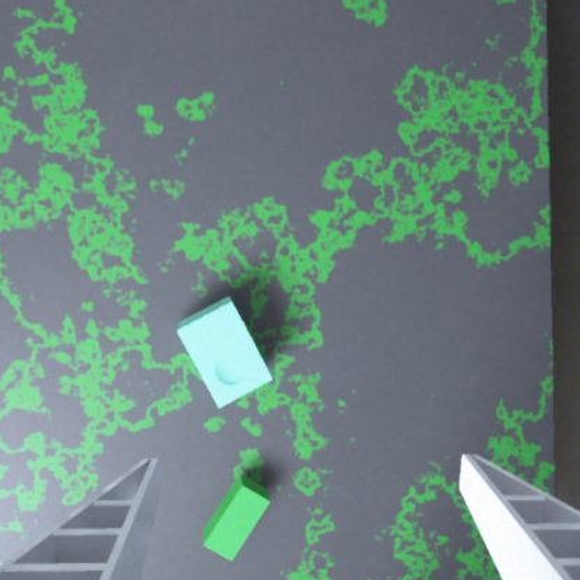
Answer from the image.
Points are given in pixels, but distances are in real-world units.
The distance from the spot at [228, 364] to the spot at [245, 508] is 145 mm.
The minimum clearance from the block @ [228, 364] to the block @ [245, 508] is 85 mm.
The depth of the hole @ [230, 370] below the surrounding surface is 3 mm.
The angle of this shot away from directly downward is 11 degrees.
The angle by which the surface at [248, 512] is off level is 0 degrees.
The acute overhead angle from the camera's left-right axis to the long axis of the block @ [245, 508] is 57 degrees.
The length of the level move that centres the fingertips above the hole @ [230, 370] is 63 mm.
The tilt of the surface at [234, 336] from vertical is 90 degrees.
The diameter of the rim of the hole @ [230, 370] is 27 mm.
